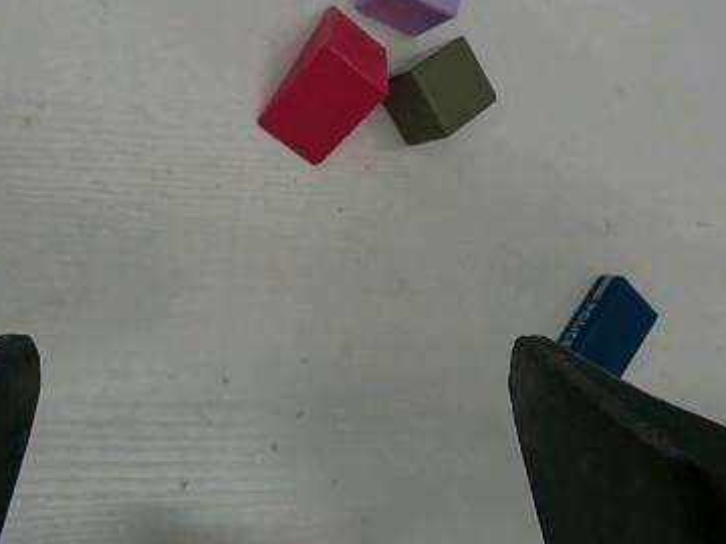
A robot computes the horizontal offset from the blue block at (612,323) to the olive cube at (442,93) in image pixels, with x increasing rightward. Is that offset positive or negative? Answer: negative
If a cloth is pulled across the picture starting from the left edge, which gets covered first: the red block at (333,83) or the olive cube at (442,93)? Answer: the red block
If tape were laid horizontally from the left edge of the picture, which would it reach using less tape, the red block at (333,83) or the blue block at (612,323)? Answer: the red block
